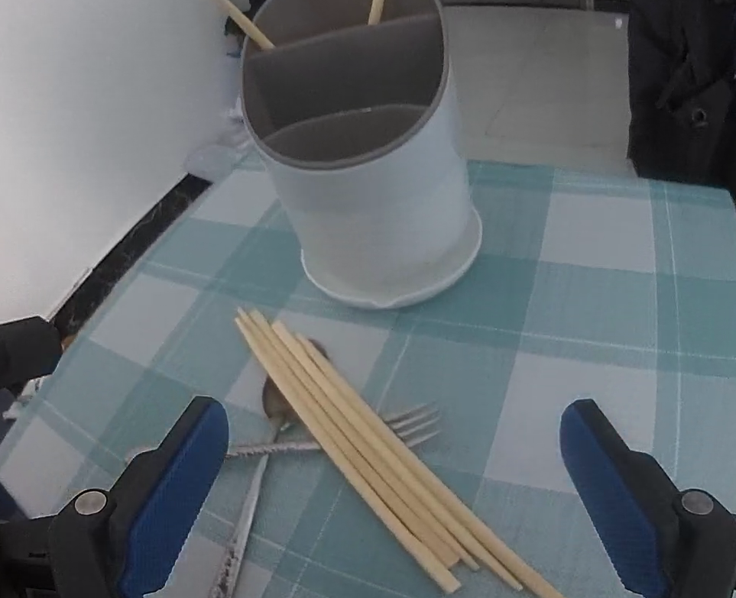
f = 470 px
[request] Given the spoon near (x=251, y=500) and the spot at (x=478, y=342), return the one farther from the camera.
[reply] Looking at the spoon near (x=251, y=500) and the spot at (x=478, y=342), the one further back is the spot at (x=478, y=342).
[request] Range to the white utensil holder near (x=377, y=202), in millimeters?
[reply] Looking through the camera, the white utensil holder near (x=377, y=202) is about 217 mm away.
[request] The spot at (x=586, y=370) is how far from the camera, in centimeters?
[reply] The z-distance from the camera to the spot at (x=586, y=370) is 21.5 cm.
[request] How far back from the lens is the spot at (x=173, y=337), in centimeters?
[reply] In this image, the depth of the spot at (x=173, y=337) is roughly 29.9 cm.
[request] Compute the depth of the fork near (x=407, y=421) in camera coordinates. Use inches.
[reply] The fork near (x=407, y=421) sits 8.7 in from the camera.
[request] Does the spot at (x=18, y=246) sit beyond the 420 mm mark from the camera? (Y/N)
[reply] Y.
